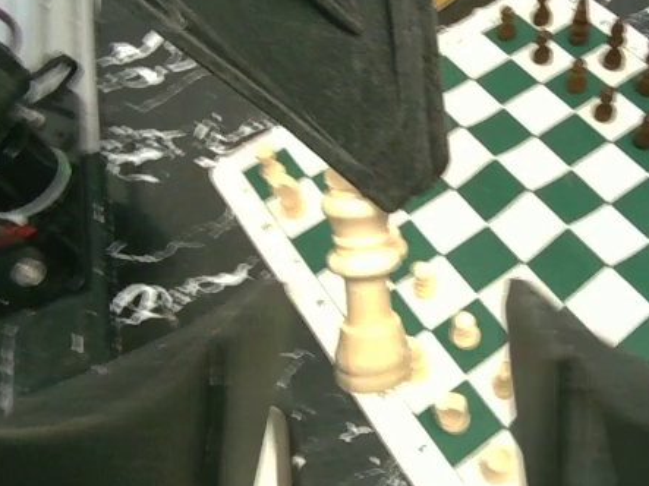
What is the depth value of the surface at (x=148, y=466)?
8.0 cm or so.
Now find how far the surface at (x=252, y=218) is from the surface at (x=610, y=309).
I get 24.5 cm.
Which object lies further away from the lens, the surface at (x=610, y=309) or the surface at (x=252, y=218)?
The surface at (x=252, y=218) sits farther back.
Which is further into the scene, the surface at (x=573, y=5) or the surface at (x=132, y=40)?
The more distant is the surface at (x=132, y=40).
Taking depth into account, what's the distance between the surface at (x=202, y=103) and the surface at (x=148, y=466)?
About 47.7 cm, straight-line.
